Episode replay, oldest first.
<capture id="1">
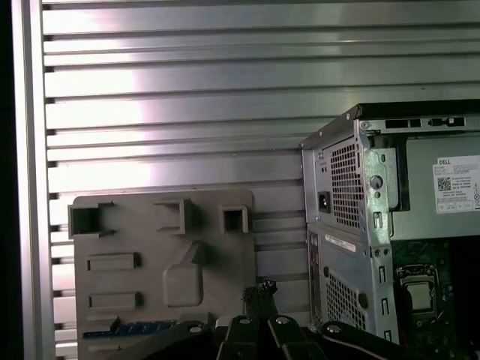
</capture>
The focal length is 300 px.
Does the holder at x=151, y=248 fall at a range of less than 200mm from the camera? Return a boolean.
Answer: false
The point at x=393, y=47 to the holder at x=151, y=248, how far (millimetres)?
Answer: 408
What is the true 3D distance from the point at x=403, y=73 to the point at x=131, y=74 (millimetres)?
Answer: 355
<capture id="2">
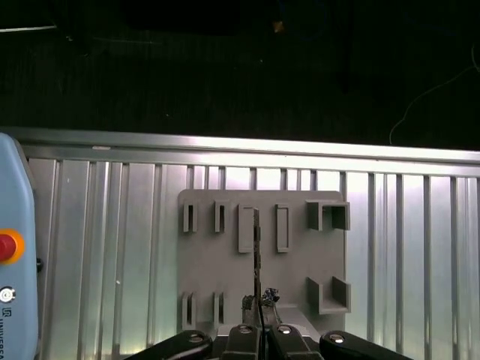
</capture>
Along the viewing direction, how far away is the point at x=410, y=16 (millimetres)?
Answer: 1277
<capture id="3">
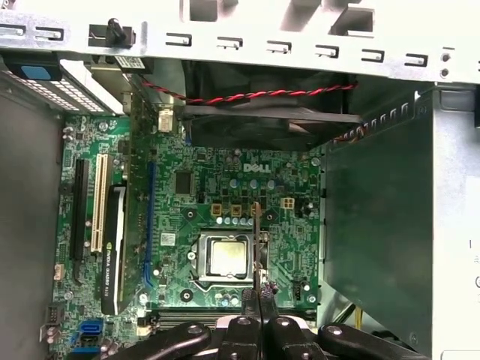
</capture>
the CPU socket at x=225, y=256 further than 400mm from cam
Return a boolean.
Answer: false
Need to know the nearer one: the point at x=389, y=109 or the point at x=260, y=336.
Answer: point at x=260, y=336
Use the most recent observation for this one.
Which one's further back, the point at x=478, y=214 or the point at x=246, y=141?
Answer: point at x=246, y=141
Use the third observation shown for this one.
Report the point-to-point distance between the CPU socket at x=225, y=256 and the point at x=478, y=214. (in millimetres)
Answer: 190
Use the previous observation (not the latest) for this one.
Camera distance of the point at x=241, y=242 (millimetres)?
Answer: 354
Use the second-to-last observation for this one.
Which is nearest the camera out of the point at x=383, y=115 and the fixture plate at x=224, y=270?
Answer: fixture plate at x=224, y=270
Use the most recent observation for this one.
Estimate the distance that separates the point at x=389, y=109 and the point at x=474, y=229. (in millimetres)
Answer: 85
